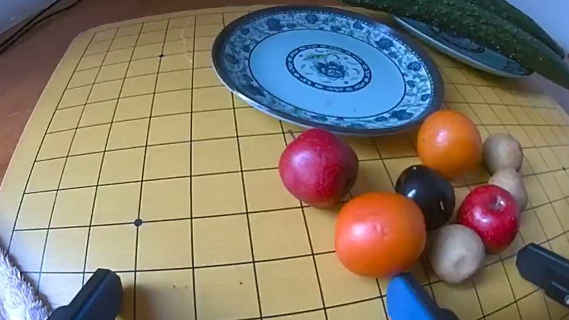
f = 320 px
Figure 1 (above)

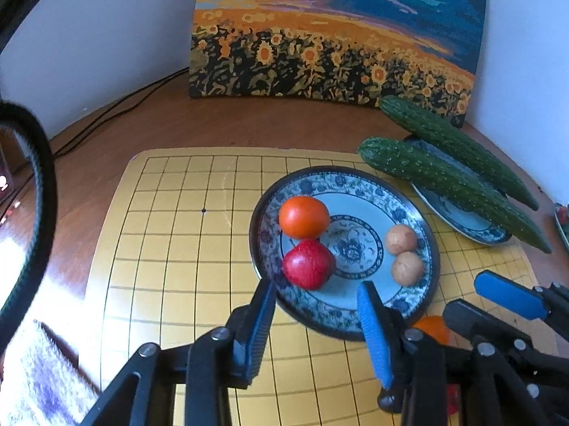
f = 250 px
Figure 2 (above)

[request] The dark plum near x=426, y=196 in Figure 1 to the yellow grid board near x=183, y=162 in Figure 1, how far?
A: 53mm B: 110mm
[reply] B: 110mm
